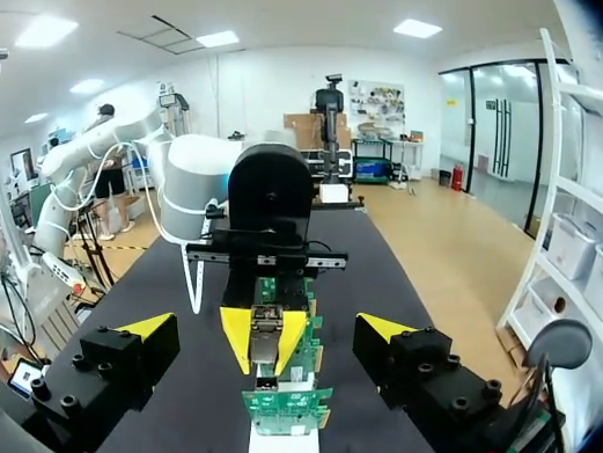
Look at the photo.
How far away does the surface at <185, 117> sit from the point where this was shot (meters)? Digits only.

3.71

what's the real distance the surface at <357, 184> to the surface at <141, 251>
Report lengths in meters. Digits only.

3.25

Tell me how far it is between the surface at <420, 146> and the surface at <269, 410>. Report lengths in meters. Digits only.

4.95

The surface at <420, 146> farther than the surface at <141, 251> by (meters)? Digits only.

2.09

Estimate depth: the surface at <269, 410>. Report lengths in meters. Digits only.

0.15

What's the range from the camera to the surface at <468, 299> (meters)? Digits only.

1.37

